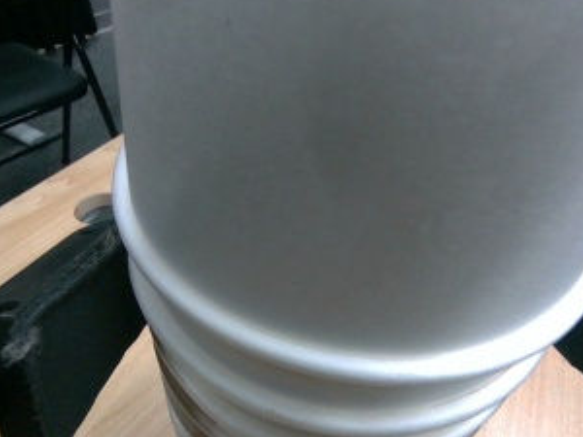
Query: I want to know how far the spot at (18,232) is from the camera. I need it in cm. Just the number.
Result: 41.4
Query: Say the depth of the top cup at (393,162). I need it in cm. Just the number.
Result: 3.6
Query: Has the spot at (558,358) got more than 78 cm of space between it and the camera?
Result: No.
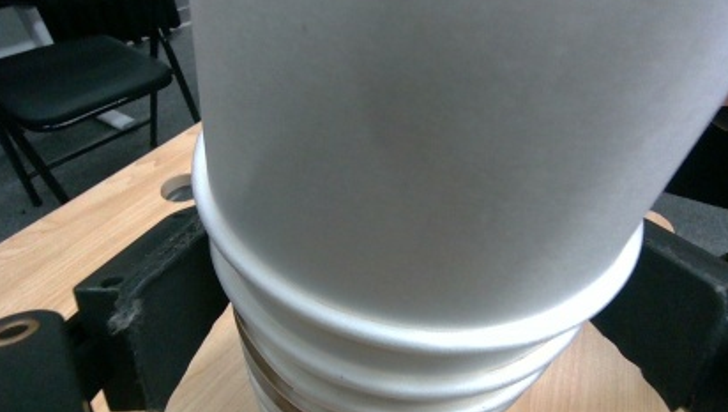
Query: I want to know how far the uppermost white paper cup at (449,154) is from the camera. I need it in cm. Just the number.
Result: 3.6
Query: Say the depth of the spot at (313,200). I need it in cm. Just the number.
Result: 4.4
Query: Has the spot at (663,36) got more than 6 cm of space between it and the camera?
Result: No.
